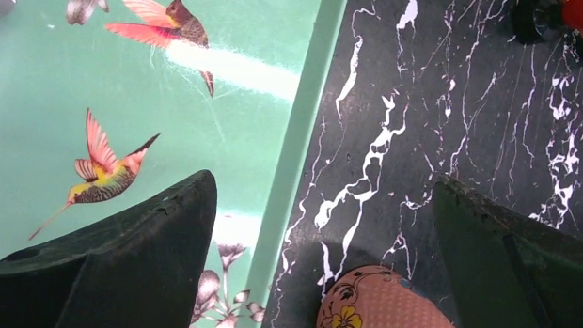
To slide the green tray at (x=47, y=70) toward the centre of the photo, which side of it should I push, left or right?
Left
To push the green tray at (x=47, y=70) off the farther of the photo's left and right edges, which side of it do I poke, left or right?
Left
